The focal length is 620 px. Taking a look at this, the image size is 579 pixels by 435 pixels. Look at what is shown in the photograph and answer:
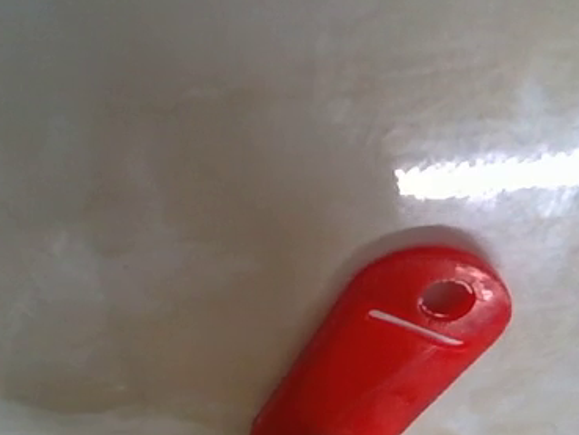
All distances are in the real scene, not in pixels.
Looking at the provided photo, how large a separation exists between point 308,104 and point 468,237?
27 mm

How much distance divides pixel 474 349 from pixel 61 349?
0.176ft

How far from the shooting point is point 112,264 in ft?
0.231

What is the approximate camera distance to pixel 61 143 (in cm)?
6.1

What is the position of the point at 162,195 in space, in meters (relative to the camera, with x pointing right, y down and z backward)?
(-0.013, -0.002, -0.066)

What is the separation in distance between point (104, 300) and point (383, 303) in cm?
3.4

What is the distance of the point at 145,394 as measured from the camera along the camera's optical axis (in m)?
0.085

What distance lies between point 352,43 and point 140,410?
59mm

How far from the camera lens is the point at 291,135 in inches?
2.49

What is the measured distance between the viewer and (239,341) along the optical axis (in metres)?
0.080

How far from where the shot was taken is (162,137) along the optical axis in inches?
2.43

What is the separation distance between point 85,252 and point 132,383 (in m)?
0.023

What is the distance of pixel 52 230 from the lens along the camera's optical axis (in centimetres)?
6.7

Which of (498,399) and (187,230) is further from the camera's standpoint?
(498,399)

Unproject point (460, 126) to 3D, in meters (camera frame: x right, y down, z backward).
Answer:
(0.018, -0.009, -0.065)

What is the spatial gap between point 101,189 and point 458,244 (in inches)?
1.64

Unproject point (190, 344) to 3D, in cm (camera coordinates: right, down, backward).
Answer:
(-1.3, 1.7, -8.0)

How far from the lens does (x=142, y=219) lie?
0.220 feet

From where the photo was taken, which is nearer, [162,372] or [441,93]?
[441,93]

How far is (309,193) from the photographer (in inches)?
2.66
